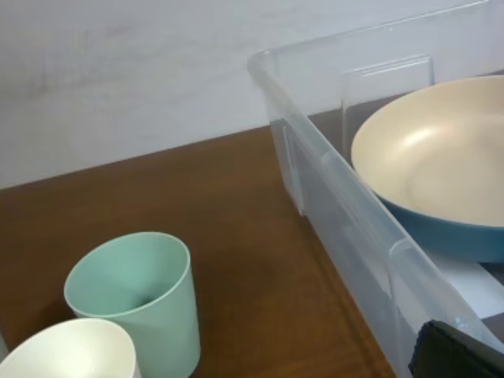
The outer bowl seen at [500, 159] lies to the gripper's right.
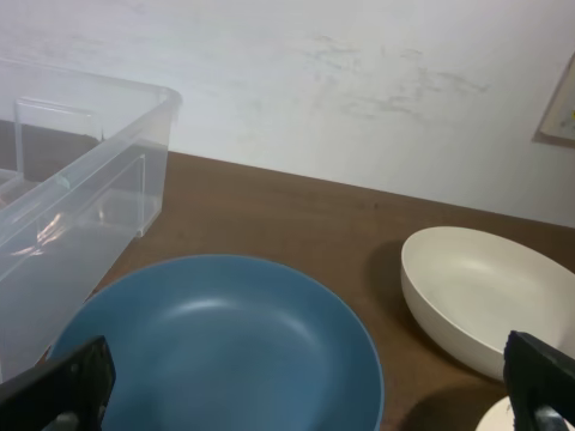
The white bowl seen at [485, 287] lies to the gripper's right.
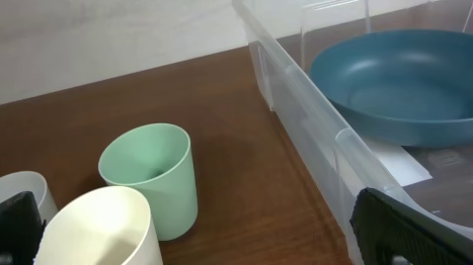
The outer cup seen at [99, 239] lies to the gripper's left.
